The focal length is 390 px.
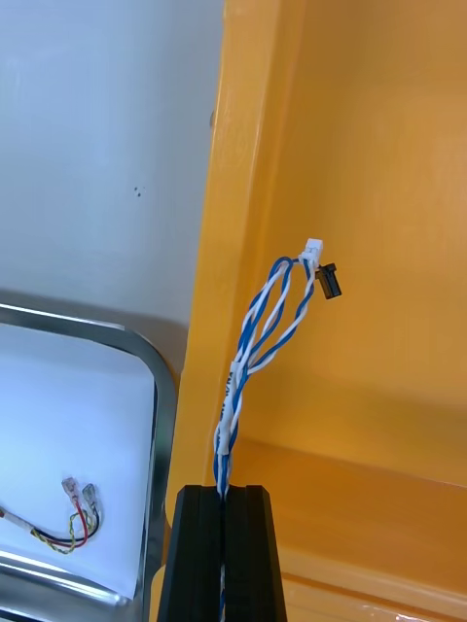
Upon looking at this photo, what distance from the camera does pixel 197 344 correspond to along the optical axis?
148mm

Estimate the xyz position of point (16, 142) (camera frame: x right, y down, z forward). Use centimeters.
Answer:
(-11.2, -9.0, 20.3)

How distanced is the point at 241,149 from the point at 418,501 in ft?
0.671

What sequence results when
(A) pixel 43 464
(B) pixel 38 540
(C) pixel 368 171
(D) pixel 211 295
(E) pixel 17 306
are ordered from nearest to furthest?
(D) pixel 211 295 < (C) pixel 368 171 < (E) pixel 17 306 < (A) pixel 43 464 < (B) pixel 38 540

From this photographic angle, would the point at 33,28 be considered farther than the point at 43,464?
No

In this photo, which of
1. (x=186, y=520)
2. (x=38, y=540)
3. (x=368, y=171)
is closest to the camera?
(x=186, y=520)

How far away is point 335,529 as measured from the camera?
18.7cm

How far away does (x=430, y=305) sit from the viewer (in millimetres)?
192

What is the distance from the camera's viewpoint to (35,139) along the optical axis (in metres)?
0.201

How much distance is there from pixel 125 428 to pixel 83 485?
6.4cm

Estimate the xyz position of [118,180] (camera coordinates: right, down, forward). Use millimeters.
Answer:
(-56, -68, 200)

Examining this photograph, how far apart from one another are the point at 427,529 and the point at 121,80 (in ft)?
0.890

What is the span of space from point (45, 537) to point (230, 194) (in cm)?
30.4

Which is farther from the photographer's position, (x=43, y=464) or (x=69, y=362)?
(x=43, y=464)

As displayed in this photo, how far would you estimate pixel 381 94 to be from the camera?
0.168 m

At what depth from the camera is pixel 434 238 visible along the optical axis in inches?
7.18

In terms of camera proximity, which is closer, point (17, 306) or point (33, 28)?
point (33, 28)

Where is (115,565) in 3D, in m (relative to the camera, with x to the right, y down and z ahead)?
(-0.084, 0.194, 0.289)

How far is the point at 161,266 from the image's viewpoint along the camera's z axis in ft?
0.688

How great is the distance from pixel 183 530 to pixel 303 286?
0.458 ft

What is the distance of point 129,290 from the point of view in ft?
0.713

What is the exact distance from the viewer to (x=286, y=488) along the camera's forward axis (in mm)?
206

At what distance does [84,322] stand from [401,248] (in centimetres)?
17.2
